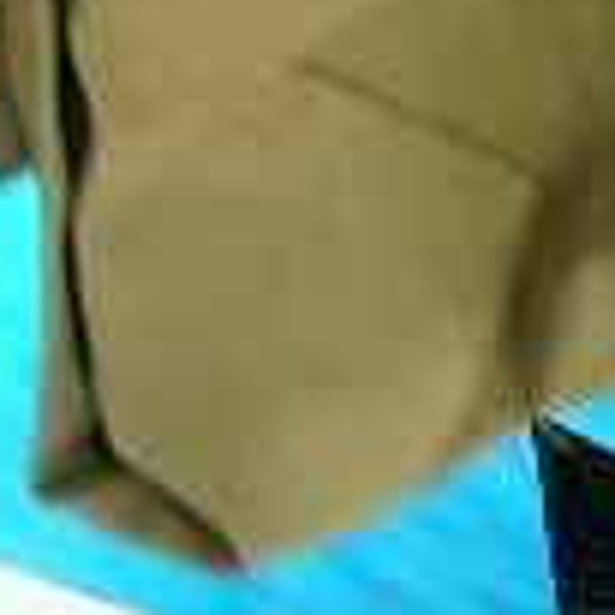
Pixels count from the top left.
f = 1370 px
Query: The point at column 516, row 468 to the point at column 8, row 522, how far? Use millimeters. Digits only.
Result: 101
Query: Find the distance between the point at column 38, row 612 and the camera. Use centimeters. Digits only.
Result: 27.4
